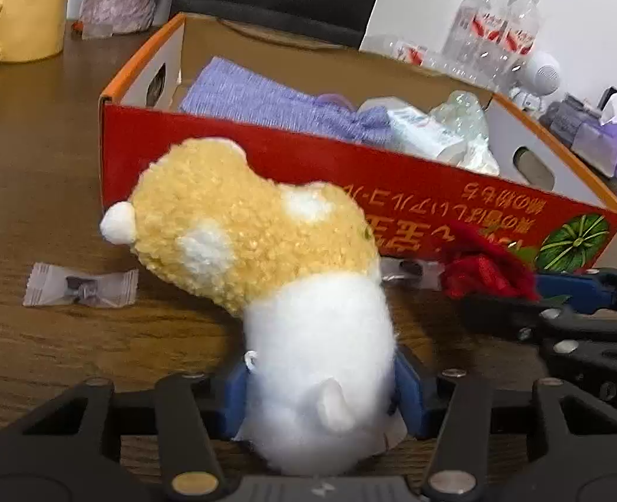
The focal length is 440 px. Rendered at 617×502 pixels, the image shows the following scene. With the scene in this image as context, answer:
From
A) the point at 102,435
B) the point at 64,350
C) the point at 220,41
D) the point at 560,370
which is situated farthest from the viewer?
the point at 220,41

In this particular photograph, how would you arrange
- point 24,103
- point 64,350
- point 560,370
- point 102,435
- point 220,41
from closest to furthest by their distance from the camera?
point 102,435 < point 560,370 < point 64,350 < point 24,103 < point 220,41

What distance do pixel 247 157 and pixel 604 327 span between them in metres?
0.163

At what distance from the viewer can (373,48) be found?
1.961 feet

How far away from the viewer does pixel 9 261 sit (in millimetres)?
180

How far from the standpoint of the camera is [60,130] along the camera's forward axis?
0.924 feet

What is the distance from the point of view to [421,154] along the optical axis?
31.5 centimetres

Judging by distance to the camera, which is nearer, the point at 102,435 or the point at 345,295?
the point at 102,435

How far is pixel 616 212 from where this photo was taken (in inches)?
9.61

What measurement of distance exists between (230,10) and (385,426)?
52.4cm

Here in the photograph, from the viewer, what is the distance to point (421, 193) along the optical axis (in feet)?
0.715

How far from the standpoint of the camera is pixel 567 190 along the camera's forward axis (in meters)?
0.312

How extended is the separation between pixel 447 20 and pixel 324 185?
0.626m

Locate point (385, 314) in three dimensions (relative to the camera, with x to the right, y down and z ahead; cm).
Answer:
(2.7, 2.2, 15.1)

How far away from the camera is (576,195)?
0.300 meters

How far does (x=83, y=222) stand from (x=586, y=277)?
0.256 meters

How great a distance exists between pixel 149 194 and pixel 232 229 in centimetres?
3.3

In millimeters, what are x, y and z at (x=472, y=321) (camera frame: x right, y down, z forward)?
(71, 31, 182)

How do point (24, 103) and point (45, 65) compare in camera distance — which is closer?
point (24, 103)

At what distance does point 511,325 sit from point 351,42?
0.484 meters

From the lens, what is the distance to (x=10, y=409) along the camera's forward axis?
0.128m

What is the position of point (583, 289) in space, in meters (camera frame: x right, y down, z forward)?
(0.128, 0.018, 0.176)

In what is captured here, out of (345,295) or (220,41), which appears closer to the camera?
(345,295)
